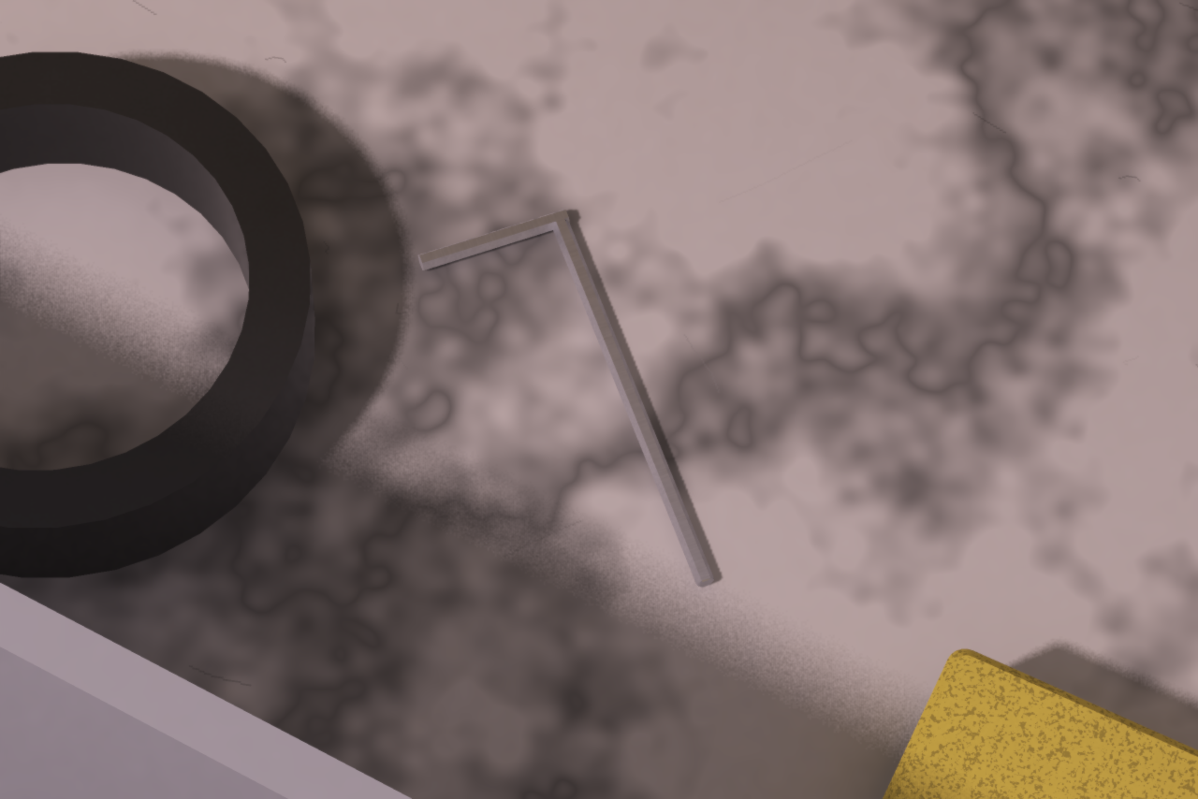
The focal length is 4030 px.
How far is the hex key at 610,355 from me, looking through this camera in cm? Roughly is fine.
77
So how far away from us is the point at 732,457 in this picture in cm? Roughly is fine.
76
Can you measure the point at 60,602 to the hex key at 610,355 in cm? Roughly is fine.
11
what is distance of the point at 77,616 to the camera
(in cm) Roughly is fine.
75
What is the direct line distance between the point at 292,315 and the point at 77,616 in cm? Roughly is fine.
7
Can you measure the point at 783,685 to the point at 1112,366 in cm? Roughly is fine.
9
